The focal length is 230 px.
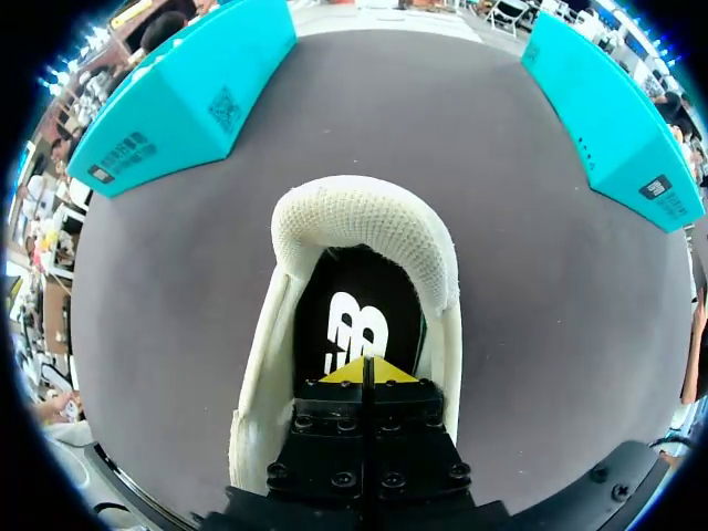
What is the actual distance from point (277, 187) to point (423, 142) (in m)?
0.134

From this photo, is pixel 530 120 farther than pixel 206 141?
Yes

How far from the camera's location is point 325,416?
68mm

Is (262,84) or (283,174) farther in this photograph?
(262,84)

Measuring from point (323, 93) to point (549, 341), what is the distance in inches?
13.07

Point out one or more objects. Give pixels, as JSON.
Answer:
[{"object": "shoe", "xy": [365, 228]}, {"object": "black insole", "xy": [356, 321]}]

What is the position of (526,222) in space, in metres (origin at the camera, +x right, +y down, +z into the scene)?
(0.133, -0.042, 0.164)

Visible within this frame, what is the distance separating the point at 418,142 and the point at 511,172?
92mm

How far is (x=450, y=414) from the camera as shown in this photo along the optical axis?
0.071m

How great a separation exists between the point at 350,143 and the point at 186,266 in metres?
0.191

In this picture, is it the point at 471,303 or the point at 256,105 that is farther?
the point at 256,105

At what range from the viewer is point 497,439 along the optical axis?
0.131 meters

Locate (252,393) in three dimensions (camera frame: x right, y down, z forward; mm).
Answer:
(-43, 44, 69)

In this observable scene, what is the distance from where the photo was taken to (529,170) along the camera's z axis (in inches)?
6.84

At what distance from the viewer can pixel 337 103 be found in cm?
19.7

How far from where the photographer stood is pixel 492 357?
0.146 meters

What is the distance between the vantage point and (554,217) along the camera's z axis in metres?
0.164

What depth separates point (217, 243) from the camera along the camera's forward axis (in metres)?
0.173
